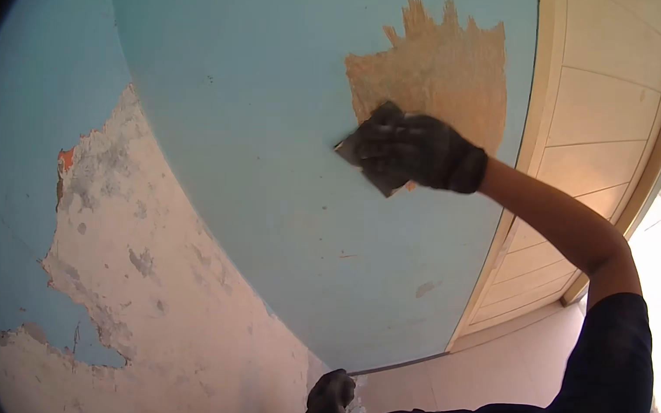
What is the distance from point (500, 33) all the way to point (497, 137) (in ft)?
0.599

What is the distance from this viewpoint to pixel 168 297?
325mm

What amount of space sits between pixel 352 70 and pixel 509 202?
0.926 feet

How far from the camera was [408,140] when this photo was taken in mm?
363

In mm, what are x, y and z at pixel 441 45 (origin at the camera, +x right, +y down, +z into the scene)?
(142, -221, 292)

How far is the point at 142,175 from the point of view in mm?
319

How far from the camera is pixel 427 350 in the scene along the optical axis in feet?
3.687

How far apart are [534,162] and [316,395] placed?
74.1 cm

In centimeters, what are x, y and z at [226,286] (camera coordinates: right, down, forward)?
(-21.7, 16.1, 50.6)

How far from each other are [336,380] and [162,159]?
540mm

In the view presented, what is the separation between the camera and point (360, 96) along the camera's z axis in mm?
346

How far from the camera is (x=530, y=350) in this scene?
1479 millimetres

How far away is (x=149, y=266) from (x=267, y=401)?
43.3cm

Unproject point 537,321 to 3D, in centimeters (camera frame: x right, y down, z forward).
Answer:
(143.1, 81.5, 133.7)

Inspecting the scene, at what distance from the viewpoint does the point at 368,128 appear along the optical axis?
371 millimetres

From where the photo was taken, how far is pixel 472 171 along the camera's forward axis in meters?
0.328

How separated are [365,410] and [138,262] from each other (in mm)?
1466

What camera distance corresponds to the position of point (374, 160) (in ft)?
1.315
